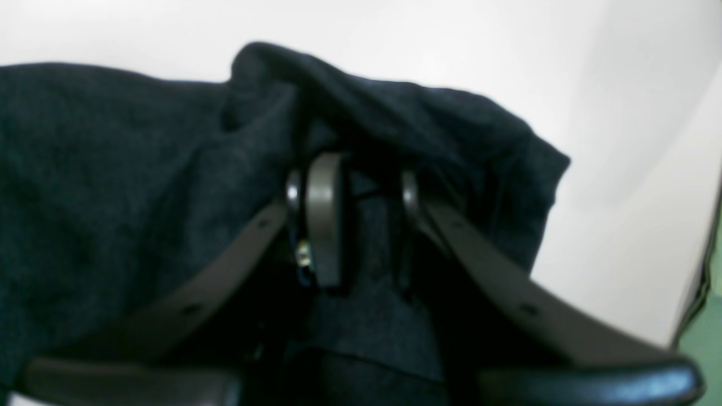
the green floor strip at x=708, y=338 depth (from camera) - 9.2 inches
which nearer the spot at x=493, y=97 vs the spot at x=117, y=100 - the spot at x=117, y=100
Euclidean the green floor strip at x=708, y=338–the spot at x=712, y=332 - 0.2 inches
the spot at x=111, y=245 range from camera - 3.8 inches
viewer distance to the spot at x=215, y=83 - 3.9 inches
